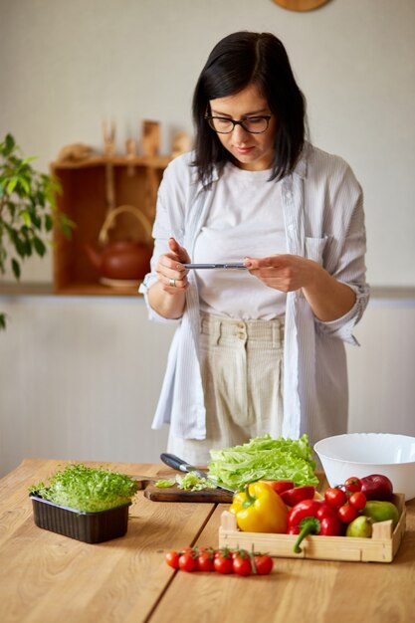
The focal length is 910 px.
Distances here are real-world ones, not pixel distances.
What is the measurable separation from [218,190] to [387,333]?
151 cm

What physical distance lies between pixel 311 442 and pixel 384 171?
1.88 meters

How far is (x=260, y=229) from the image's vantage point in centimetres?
254

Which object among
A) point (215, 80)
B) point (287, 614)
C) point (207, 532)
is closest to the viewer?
point (287, 614)

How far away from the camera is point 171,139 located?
4242mm

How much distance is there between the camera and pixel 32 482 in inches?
88.6

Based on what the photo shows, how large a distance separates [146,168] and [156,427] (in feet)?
6.32

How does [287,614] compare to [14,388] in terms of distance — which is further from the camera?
[14,388]

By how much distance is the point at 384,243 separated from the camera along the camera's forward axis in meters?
4.12

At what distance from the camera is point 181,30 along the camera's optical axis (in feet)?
13.7

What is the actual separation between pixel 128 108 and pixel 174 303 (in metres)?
1.99

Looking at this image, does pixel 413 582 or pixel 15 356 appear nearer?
pixel 413 582

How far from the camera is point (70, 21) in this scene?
4258 millimetres

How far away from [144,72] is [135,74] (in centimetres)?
4

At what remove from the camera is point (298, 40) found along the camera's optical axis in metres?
4.06

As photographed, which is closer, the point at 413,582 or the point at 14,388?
the point at 413,582

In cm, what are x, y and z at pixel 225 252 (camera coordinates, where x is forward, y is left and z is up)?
(254, -5, 17)

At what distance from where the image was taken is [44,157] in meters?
4.37

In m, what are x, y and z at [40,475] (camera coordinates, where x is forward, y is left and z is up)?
(2.30, 0.42, -0.41)

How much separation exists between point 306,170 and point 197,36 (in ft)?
6.11

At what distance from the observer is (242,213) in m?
2.56

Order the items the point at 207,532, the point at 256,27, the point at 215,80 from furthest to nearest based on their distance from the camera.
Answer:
1. the point at 256,27
2. the point at 215,80
3. the point at 207,532

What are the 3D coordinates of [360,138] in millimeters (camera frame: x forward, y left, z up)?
(4090, -687, 774)
